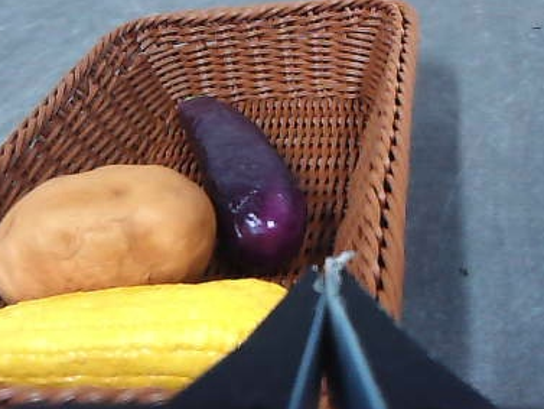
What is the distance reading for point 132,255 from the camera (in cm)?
25.3

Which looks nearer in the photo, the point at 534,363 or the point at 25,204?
the point at 534,363

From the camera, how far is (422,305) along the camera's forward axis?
0.277m

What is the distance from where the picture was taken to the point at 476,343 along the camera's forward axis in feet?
0.843

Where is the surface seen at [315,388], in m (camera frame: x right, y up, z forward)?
(0.007, -0.029, 0.107)

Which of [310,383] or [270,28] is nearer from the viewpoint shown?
[310,383]

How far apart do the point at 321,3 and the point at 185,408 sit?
35.7 centimetres

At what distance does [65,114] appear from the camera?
0.352 metres

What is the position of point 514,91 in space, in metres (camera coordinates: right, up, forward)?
(0.150, 0.069, 0.387)

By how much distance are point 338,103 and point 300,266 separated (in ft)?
0.443

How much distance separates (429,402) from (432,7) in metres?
0.473

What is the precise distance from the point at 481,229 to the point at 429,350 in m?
0.074

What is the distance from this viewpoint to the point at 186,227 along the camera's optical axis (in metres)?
0.258

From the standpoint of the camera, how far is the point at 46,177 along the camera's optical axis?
1.088 ft

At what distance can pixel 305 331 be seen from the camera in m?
0.100

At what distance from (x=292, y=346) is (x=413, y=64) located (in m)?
0.255

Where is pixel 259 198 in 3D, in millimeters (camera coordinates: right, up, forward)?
(-5, 2, 274)

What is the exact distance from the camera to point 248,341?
0.319 feet

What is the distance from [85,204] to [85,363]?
0.202ft

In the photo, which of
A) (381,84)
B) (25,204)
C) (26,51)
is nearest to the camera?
(25,204)

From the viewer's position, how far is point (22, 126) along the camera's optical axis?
336 millimetres

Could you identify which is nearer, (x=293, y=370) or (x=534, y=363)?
(x=293, y=370)

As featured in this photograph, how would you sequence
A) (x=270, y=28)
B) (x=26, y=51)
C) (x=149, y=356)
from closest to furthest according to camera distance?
(x=149, y=356), (x=270, y=28), (x=26, y=51)
